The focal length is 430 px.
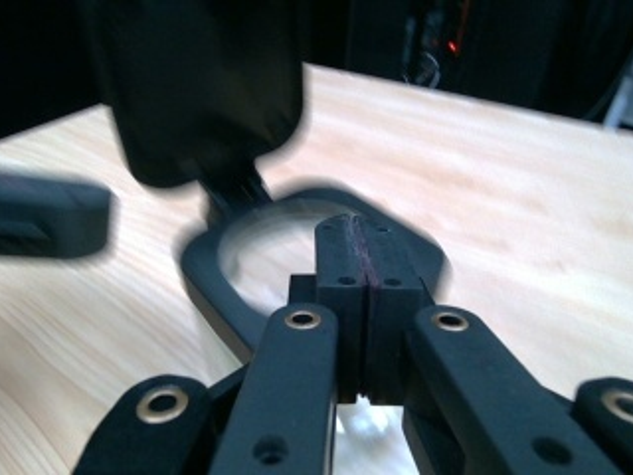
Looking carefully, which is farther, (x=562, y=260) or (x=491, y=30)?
(x=491, y=30)

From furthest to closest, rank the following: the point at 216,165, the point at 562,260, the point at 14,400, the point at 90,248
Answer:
the point at 562,260
the point at 14,400
the point at 216,165
the point at 90,248

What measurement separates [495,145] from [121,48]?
1.113 feet

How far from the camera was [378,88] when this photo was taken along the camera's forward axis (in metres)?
0.498

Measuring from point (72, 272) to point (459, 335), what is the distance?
249 mm

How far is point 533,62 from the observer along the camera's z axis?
1382 millimetres

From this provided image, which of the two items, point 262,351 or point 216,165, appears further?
point 216,165

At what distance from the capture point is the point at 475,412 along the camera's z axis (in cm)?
5.3

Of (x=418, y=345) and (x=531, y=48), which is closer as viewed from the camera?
(x=418, y=345)

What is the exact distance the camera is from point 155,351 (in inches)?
8.24

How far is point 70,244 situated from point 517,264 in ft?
0.769

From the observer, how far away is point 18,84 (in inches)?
27.52

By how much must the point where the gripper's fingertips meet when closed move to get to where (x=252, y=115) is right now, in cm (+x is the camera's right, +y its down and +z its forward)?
(-3.2, -5.0, 4.3)

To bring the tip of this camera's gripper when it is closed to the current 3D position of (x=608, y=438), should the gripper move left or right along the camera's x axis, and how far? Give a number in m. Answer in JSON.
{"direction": "right", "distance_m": 0.028}

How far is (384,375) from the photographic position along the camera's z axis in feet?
0.269

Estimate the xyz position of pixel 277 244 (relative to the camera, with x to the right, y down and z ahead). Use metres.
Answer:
(-0.014, 0.003, 0.158)

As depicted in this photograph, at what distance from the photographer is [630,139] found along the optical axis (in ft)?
1.280

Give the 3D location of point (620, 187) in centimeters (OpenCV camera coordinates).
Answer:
(23.2, -3.8, 32.6)

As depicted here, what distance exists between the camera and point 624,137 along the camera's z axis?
0.393 metres

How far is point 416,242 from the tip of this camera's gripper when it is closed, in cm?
3.6

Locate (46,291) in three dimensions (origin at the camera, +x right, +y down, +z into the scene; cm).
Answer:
(-15.2, 3.1, 24.1)

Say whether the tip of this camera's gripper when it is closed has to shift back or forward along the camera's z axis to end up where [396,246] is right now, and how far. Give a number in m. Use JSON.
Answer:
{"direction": "back", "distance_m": 0.017}

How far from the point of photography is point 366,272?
8.6 cm

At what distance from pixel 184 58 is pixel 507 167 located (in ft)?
0.965

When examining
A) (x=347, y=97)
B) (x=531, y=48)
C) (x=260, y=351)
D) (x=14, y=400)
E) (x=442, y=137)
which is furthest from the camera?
(x=531, y=48)

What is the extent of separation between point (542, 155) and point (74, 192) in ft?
1.186

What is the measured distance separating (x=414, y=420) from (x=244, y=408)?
3.6cm
